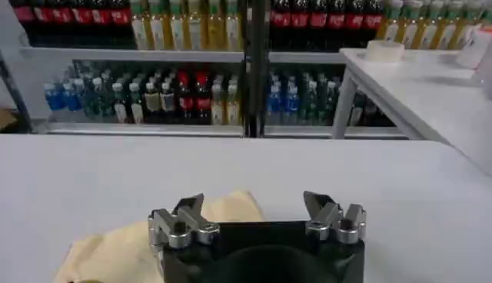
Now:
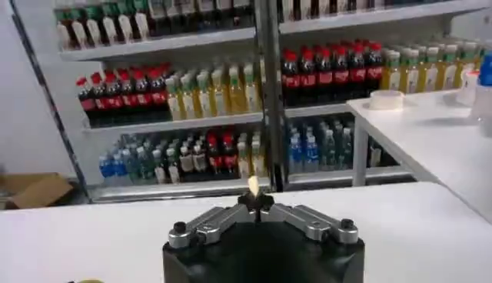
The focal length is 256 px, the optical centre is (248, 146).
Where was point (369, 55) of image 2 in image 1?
[370, 0]
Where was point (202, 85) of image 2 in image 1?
[175, 10]
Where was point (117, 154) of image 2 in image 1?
[67, 83]
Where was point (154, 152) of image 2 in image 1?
[114, 86]
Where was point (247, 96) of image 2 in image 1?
[227, 30]
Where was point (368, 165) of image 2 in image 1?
[348, 124]
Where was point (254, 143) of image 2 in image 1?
[230, 87]
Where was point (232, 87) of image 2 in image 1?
[211, 16]
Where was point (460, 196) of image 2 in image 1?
[472, 160]
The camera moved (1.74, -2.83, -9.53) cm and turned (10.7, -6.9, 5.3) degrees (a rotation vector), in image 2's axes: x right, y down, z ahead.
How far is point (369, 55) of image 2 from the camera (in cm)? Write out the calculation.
Match in image 1: (370, 0)
Lens distortion: small
With the camera's turn undone = (370, 0) rotated by (-10.7, 6.9, -5.3) degrees = (385, 40)
Disparity in x = 385 - 369 = 16 px
Pixels from centre = 385 - 248 = 137 px
Depth = (focal length * move right - pixels from centre * move ahead) / disparity = (256 * 1.74 - 137 * (-9.53)) / 16 = (445.44 - (-1305.61)) / 16 = 1751.05 / 16 = 109.4 cm
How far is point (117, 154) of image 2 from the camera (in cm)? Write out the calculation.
Match in image 1: (67, 83)
Lens distortion: small
With the camera's turn undone = (67, 83) rotated by (-10.7, 6.9, -5.3) degrees = (111, 149)
Disparity in x = 111 - 117 = -6 px, too small to triangulate
Depth ~ 131.8 cm
